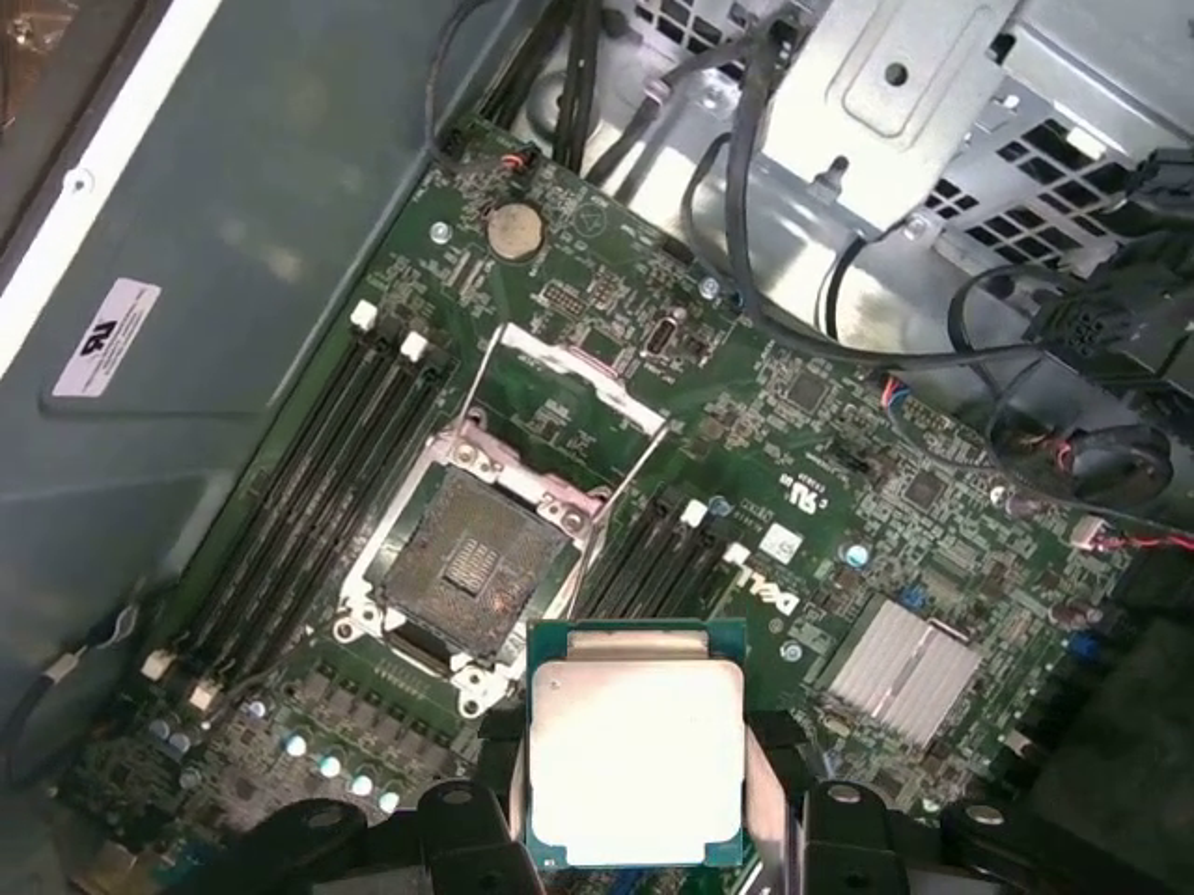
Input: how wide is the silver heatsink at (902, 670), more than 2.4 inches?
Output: no
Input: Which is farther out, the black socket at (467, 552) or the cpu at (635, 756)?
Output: the black socket
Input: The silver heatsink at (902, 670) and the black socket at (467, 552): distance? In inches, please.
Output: about 6.6 inches
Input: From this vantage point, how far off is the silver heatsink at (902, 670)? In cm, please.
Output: about 27.4 centimeters
